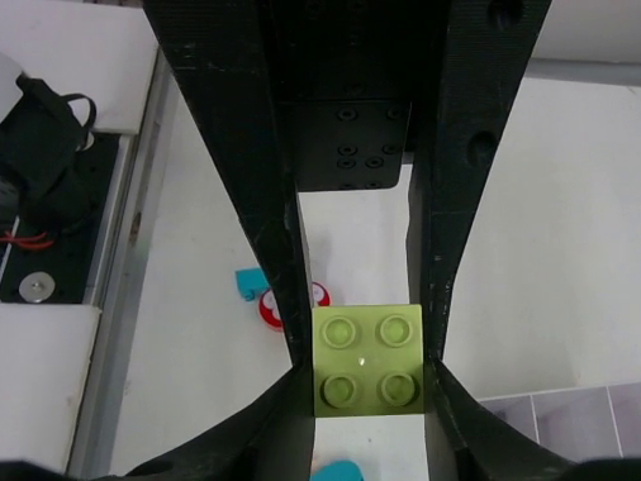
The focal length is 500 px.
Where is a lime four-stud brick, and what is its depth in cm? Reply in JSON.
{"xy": [370, 361], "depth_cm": 14.3}
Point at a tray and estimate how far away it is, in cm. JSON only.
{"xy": [589, 424], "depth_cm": 38.4}
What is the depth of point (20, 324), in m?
0.443
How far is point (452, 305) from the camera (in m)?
0.502
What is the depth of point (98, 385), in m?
0.432
